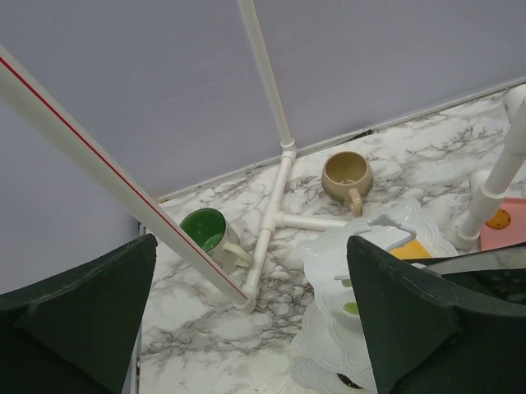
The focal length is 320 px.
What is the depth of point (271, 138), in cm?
76.3
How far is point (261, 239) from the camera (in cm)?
65.9
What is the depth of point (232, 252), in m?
0.590
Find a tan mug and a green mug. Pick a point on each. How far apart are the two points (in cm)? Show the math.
Tan mug: pixel (355, 168), depth ≈ 65.6 cm
Green mug: pixel (205, 225), depth ≈ 65.1 cm
Gap across the image ≈ 32.5 cm
Depth gap = 65.6 - 65.1 = 0.5 cm
Distance = √(gap across the image² + depth gap²) = √(32.5² + 0.5²) = 32.5 cm
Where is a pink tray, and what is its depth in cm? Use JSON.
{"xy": [494, 238], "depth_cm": 56.2}
